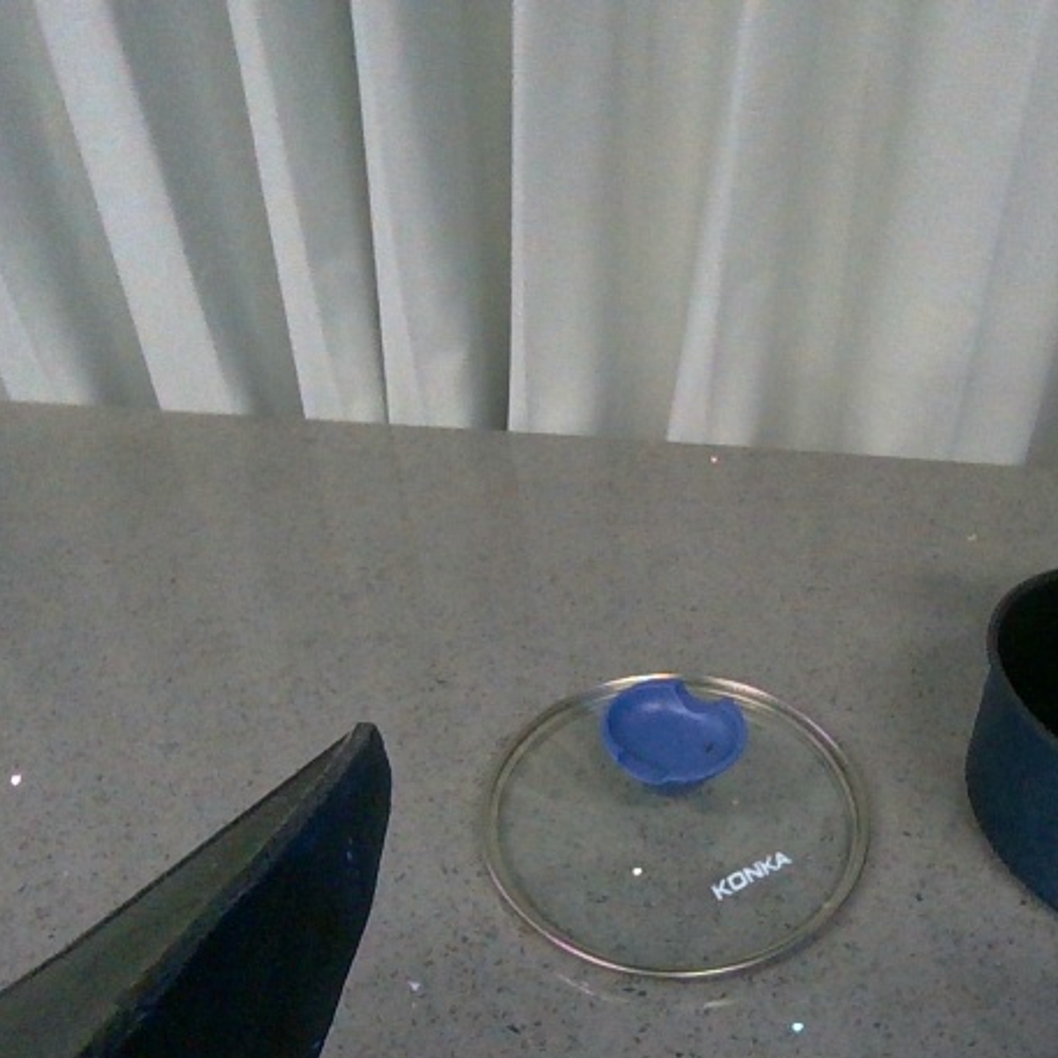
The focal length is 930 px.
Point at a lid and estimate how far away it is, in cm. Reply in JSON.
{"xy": [679, 820], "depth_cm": 40.7}
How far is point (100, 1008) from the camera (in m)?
0.062
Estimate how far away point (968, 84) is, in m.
0.570
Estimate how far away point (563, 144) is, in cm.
60.8
